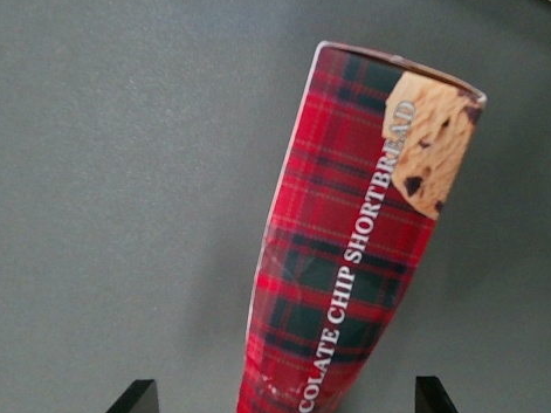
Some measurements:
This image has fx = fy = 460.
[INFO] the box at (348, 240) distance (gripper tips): 7.7 cm.
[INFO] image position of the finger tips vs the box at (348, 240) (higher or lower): Lower.
